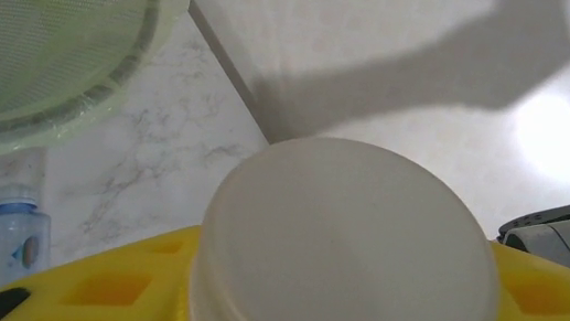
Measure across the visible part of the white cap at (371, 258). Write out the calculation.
True size ~ 4.3 cm
Edge pixels: (196, 258), (493, 258)
Apparent size = 493 - 196 = 297 px
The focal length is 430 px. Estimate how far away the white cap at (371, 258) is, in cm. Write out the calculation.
Depth = focal length * true size / apparent size = 430 * 4.3 / 297 = 6.2 cm
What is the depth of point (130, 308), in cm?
6.0
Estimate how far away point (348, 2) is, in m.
0.694
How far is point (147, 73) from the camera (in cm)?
60.7
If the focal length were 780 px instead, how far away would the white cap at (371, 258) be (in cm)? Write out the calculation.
Depth = focal length * true size / apparent size = 780 * 4.3 / 297 = 11.3 cm
